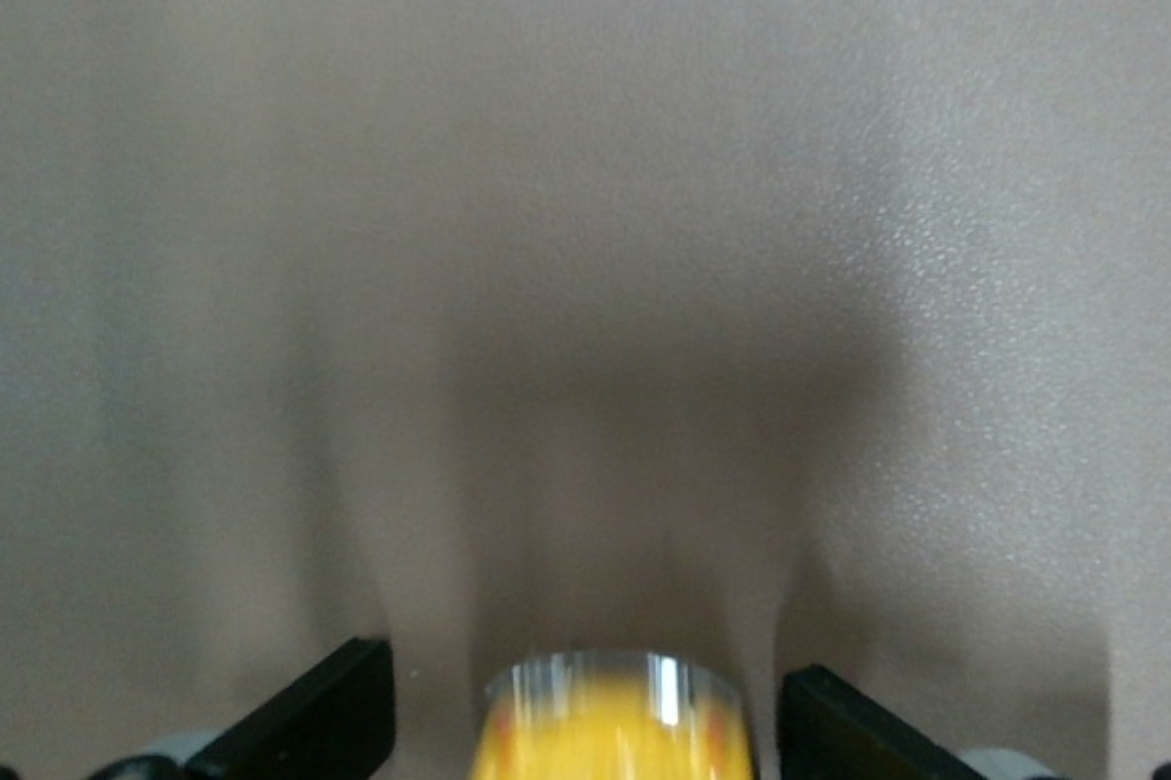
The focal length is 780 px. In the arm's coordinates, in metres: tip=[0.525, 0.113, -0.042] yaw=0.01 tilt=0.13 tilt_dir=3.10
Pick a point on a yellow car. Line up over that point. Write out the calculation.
Yellow car: at (594, 734)
Spot straight below the gripper: (599, 637)
Offset right in the picture ≈ 0.010 m
Offset up in the picture ≈ 0.010 m (measured parallel to the ground, though from here the point appears below the landing spot)
Picture right, in the arm's axes = (cos(yaw), sin(yaw)) = (cos(0.01), sin(0.01)) = (1.000, 0.010)
Picture up, in the arm's axes = (-sin(yaw), cos(yaw)) = (-0.010, 1.000)
Move = offset right * picture right + offset up * picture up = 0.010 * (1.000, 0.010) + 0.010 * (-0.010, 1.000) = (0.010, 0.010) m
Goal = tip + move = (0.525, 0.113) + (0.010, 0.010) = (0.535, 0.123) m
Distance to move = sqrt(0.010^2 + 0.010^2) = 0.014 m
Lined up to begin with (within 0.02 m)? 0.014 < 0.02, so yes
